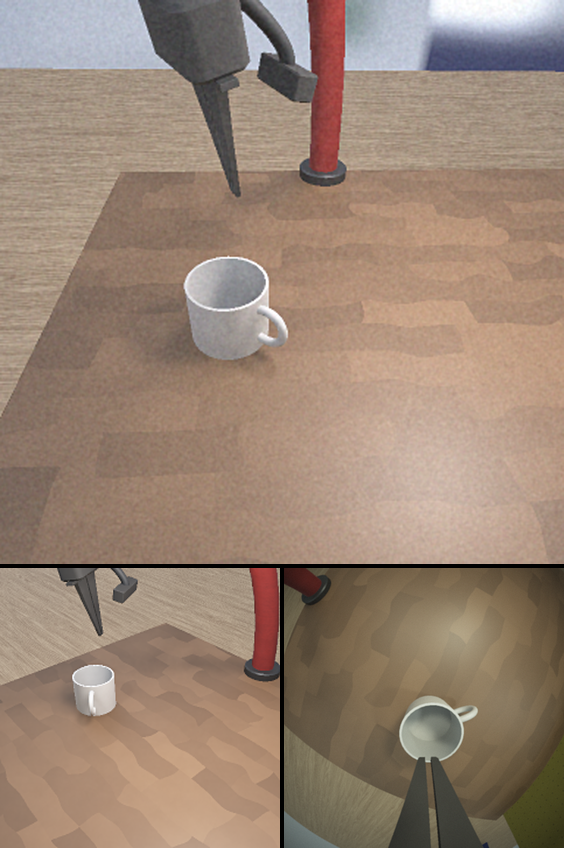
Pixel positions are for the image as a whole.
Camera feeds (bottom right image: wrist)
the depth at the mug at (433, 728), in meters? It's about 0.271 m away.
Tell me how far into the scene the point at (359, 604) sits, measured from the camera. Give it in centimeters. It's 21.8 cm away.
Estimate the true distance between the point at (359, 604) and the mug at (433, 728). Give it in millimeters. They're about 302 mm apart.
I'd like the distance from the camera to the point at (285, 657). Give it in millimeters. Looks like 229 mm.
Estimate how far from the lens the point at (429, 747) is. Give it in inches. That's 9.8 in.
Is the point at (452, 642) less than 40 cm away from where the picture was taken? yep
